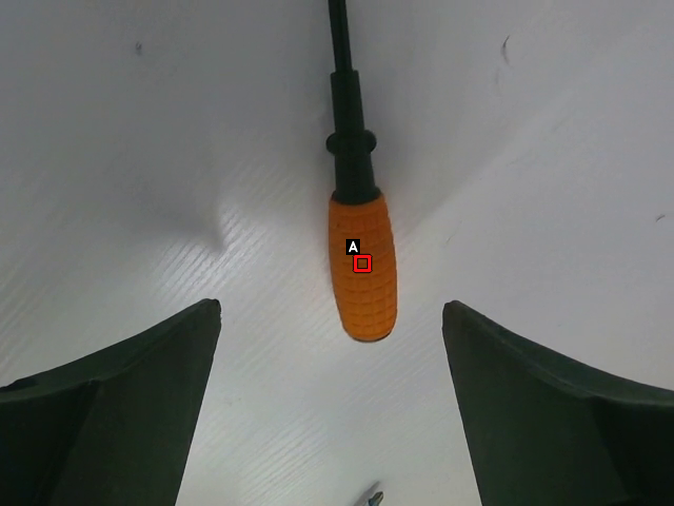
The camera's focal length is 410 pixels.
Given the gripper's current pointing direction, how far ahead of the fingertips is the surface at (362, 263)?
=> 1.6 centimeters
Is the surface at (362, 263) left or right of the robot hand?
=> right
